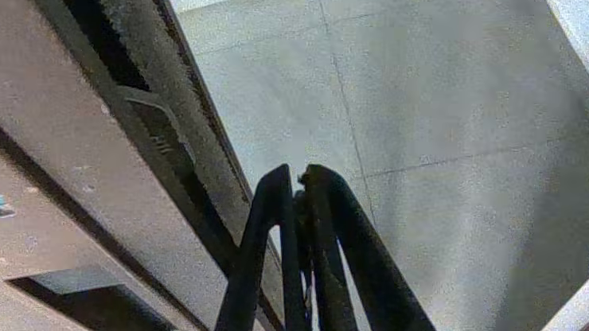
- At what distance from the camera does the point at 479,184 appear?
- Roughly 132 cm.
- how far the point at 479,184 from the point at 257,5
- Roughly 94 cm.
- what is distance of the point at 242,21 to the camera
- Roughly 173 cm.
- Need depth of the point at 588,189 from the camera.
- Roughly 126 cm.
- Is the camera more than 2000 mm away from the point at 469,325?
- No.
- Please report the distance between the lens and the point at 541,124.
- Roughly 137 cm.
